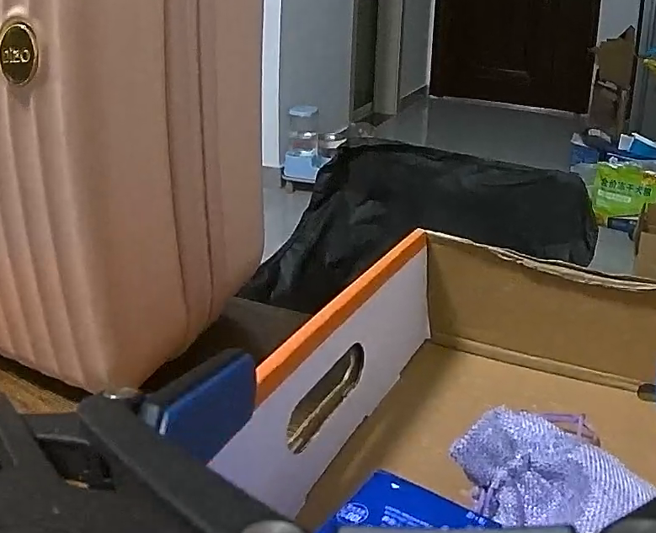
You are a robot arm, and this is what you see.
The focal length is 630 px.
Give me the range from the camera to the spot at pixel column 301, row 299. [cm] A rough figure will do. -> 108 centimetres
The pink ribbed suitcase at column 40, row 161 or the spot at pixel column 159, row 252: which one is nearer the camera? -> the pink ribbed suitcase at column 40, row 161
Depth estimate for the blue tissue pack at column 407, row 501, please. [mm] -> 220 millimetres
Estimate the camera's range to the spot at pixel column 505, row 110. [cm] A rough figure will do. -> 427 centimetres
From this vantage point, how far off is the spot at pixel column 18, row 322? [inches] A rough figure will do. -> 12 inches
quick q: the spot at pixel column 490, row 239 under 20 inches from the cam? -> no
